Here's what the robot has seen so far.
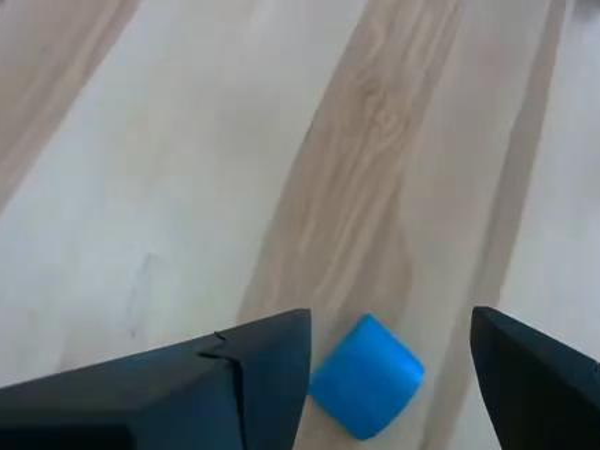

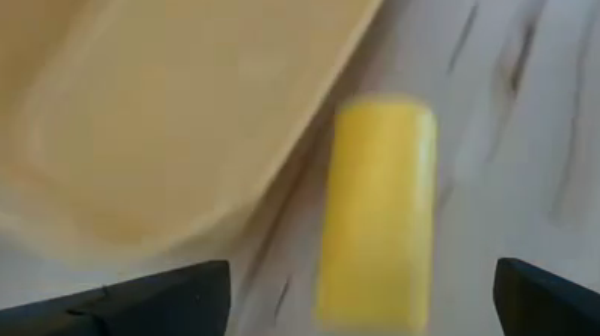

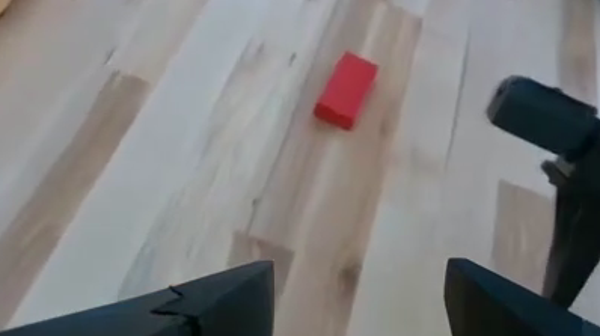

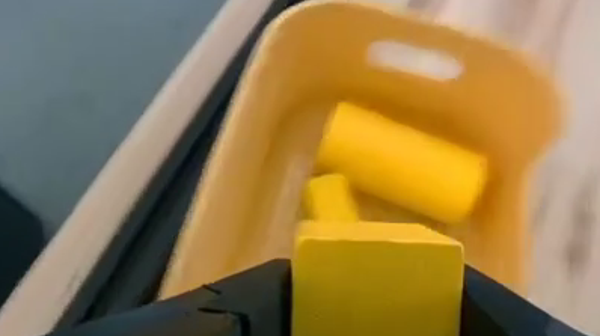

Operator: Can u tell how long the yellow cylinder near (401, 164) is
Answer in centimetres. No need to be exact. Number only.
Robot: 6
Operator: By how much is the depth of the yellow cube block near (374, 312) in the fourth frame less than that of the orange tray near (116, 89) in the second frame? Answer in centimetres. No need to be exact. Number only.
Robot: 8
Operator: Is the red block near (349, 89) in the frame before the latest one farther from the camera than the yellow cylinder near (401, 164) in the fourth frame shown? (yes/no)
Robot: yes
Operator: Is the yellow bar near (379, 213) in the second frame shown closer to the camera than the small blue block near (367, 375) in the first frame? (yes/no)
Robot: yes
